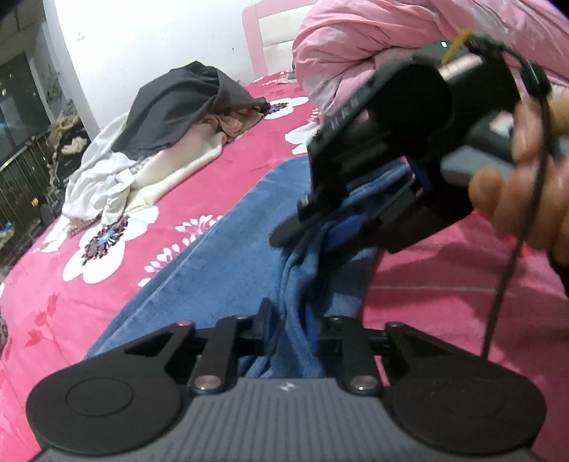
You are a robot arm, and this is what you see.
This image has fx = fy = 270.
The distance from the camera to the spot at pixel (221,75) exceeds that to the spot at pixel (457,274) by 384 mm.
Between the spot at pixel (90,71) and the spot at pixel (360,286), the one that lies farther from the camera is the spot at pixel (90,71).
The camera depth at the spot at pixel (171,37) is 1288 mm.
Seen from the camera, the spot at pixel (178,59) lies further off than the spot at pixel (250,153) by about 935 mm.
